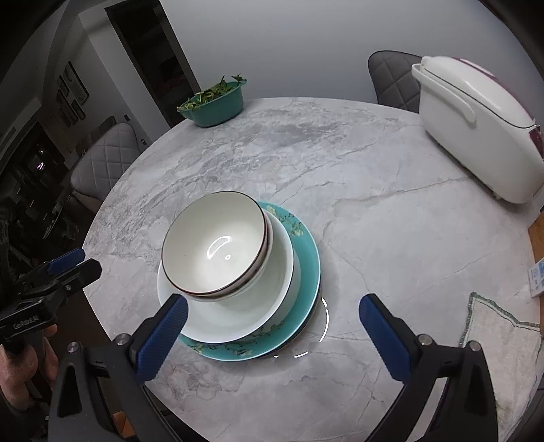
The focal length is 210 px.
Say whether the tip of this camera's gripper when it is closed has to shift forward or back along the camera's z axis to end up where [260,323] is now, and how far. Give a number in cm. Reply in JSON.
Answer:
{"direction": "forward", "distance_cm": 4.5}

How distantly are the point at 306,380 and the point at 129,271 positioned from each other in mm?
384

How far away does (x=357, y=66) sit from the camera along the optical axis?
633mm

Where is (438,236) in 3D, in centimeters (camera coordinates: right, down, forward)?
(25.0, 0.1, 24.3)

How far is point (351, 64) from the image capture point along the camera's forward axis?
2.097 ft

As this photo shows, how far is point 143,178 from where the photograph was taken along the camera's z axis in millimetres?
535

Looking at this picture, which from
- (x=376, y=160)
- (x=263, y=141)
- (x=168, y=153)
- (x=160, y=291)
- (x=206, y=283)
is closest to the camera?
(x=206, y=283)

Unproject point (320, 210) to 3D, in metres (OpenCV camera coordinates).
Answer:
(0.074, -0.039, 0.317)

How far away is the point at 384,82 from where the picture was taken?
59.4cm

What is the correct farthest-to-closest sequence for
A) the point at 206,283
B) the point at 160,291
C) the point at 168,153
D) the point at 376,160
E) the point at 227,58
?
the point at 227,58
the point at 168,153
the point at 376,160
the point at 160,291
the point at 206,283

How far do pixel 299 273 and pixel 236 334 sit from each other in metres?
0.094

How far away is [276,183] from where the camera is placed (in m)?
0.371

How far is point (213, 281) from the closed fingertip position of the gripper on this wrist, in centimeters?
8.0

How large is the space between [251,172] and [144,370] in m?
0.390

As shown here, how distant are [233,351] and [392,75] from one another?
0.988 m

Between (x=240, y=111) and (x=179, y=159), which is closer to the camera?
(x=179, y=159)

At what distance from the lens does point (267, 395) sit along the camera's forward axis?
0.645 feet

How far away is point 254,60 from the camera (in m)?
0.820

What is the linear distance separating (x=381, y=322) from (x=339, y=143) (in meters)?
0.400

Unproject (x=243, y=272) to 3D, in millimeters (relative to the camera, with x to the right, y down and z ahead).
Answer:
(-26, 32, 179)

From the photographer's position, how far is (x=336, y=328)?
0.736 ft

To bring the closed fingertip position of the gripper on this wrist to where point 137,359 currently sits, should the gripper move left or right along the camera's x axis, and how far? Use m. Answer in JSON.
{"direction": "left", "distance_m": 0.056}

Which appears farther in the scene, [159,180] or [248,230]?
[159,180]

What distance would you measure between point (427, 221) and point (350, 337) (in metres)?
0.211

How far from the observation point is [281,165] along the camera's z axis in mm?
396

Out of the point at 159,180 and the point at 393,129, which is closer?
the point at 393,129

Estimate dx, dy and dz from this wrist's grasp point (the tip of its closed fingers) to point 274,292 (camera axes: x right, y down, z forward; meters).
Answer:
(0.000, 0.018, 0.066)
